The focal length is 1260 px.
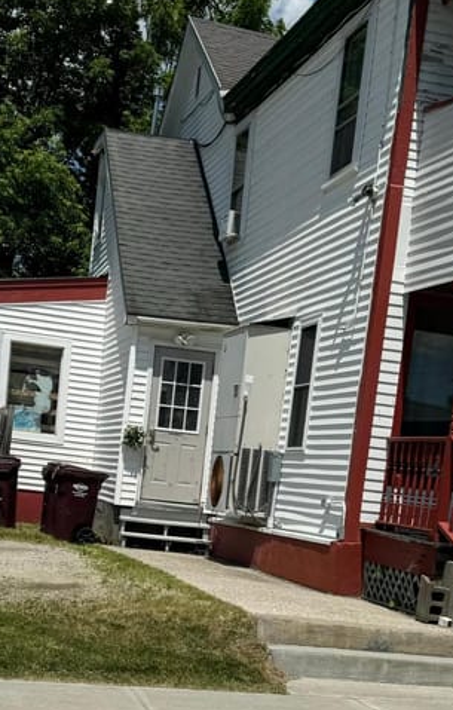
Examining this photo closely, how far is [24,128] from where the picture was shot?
2723 centimetres

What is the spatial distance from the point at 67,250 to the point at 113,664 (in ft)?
65.5

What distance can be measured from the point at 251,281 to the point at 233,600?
23.4 feet

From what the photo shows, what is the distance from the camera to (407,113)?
11687 millimetres

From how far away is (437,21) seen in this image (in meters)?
11.7

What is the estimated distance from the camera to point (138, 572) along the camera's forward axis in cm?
1122

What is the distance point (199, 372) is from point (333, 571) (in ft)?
18.7

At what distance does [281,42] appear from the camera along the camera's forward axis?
1537 centimetres

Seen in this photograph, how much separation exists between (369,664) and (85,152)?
2287 cm

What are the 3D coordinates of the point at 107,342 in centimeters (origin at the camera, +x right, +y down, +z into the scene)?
(-173, -19, 1845)

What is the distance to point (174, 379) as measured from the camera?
16850 mm

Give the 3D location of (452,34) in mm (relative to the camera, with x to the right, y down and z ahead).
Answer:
(2132, -3022, 11777)

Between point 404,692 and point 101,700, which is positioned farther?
point 404,692

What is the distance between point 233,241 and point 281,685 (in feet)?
32.9

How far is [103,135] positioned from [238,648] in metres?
13.4

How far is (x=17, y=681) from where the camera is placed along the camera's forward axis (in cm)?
765

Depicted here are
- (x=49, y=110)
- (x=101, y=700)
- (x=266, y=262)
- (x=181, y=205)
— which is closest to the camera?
(x=101, y=700)

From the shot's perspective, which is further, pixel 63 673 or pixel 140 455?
pixel 140 455

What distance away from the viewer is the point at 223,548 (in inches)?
605

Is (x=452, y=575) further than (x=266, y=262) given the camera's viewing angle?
No

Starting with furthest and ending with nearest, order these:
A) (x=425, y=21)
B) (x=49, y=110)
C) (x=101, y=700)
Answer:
(x=49, y=110), (x=425, y=21), (x=101, y=700)

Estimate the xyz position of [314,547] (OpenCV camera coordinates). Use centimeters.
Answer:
(84, 184, 1219)

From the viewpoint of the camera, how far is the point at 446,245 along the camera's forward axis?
11.0m
